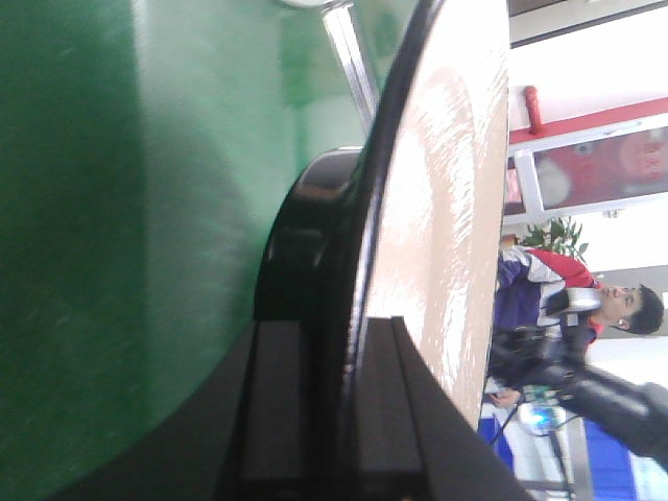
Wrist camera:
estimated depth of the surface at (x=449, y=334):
25.5 cm
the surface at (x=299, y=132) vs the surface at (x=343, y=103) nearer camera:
the surface at (x=299, y=132)
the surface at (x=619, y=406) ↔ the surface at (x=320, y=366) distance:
62.1 cm
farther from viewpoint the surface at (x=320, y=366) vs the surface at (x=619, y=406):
the surface at (x=619, y=406)
